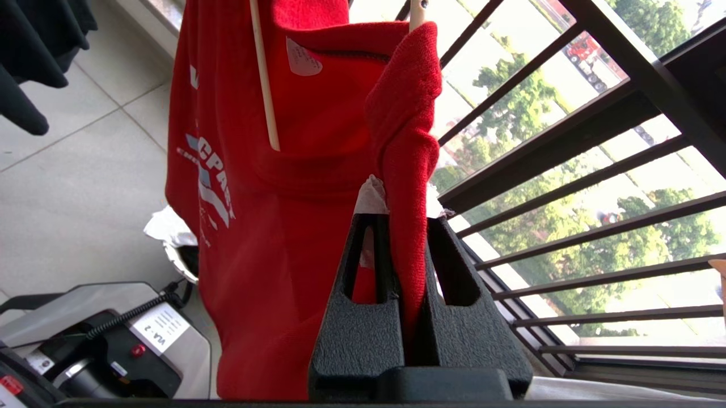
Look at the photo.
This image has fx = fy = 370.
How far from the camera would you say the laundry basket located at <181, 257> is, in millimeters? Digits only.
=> 932
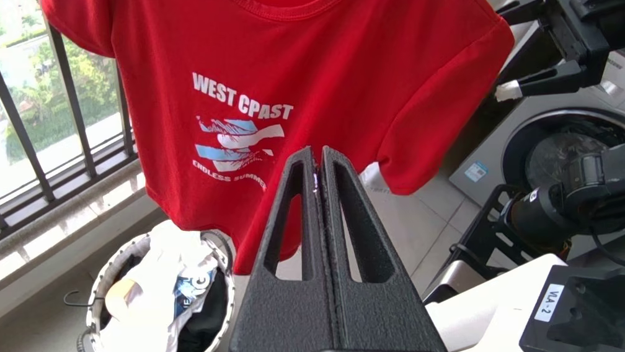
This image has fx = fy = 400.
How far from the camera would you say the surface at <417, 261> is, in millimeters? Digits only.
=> 1778
